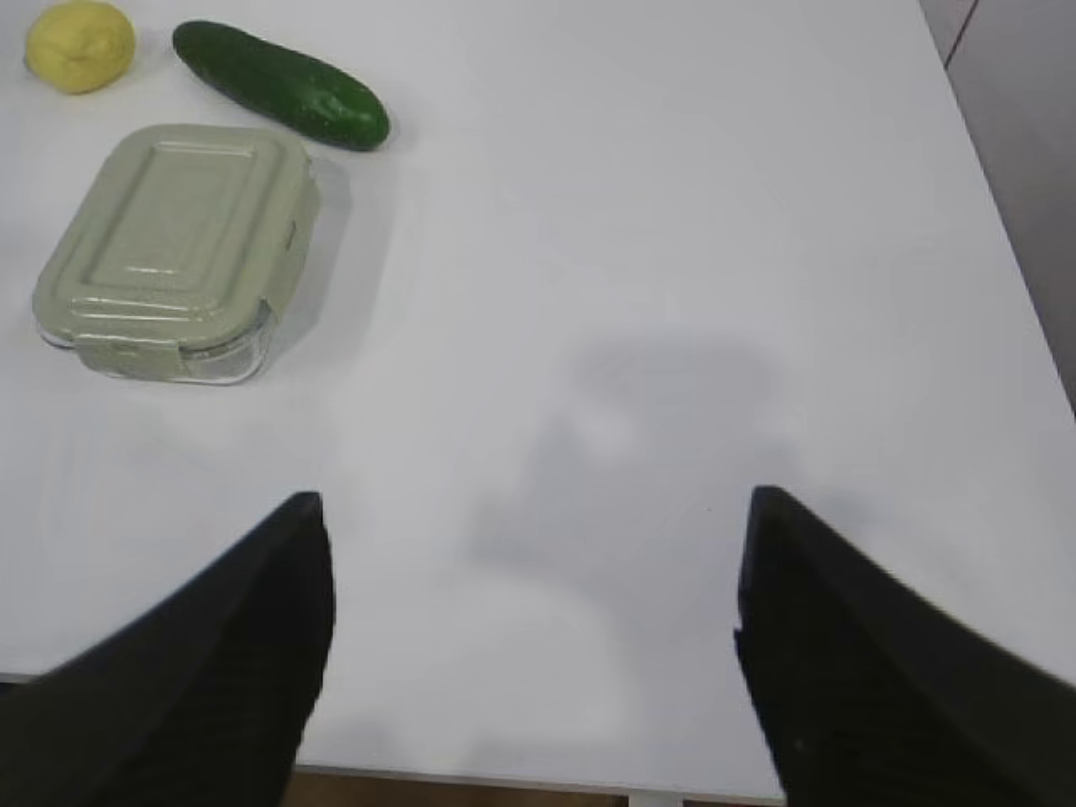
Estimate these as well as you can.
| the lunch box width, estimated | 11.1 cm. |
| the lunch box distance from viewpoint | 38.2 cm. |
